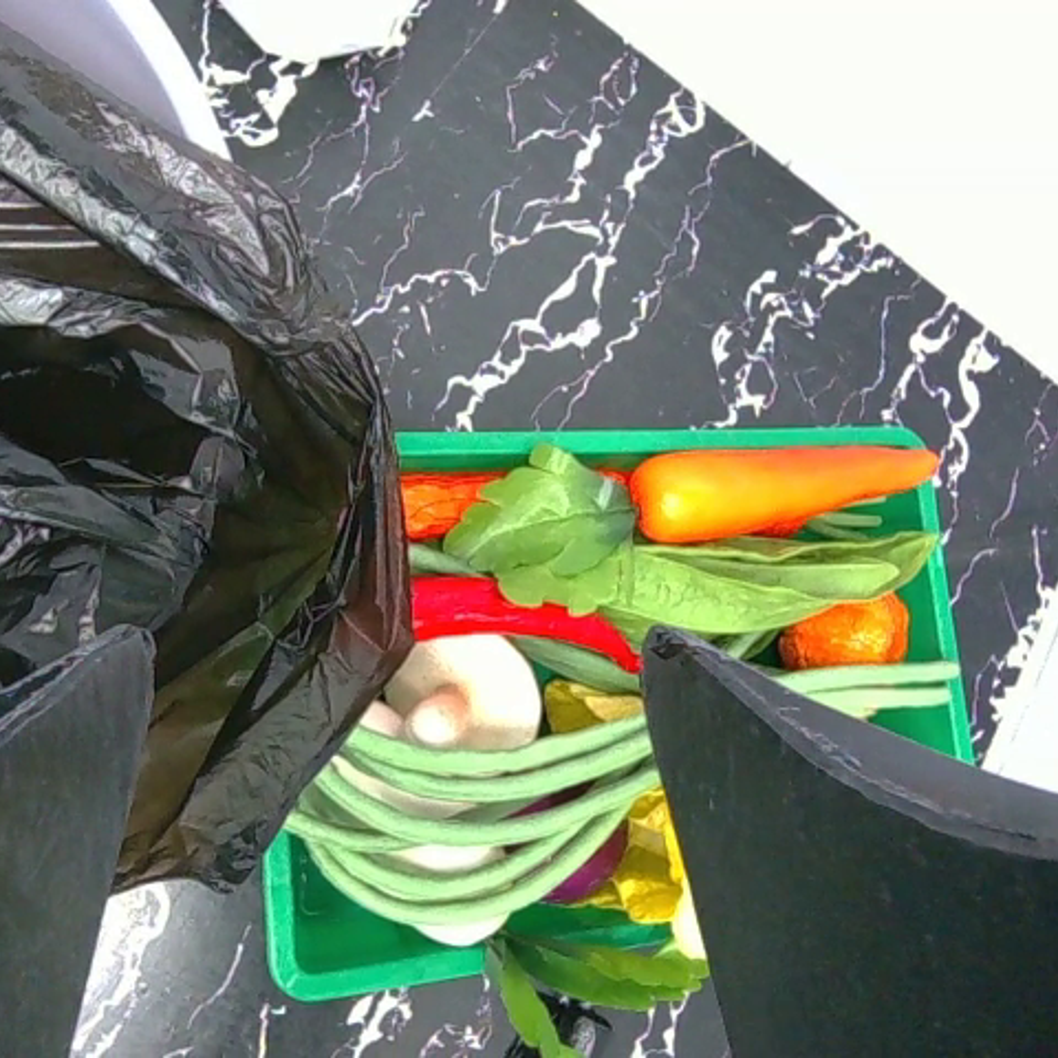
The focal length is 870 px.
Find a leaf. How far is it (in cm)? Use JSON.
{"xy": [560, 516], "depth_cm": 42.1}
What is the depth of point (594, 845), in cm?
37.2
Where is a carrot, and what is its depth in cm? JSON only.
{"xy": [693, 497], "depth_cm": 41.6}
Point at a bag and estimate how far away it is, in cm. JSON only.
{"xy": [45, 391], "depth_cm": 18.3}
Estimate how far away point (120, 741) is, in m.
0.131
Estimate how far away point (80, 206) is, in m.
0.170
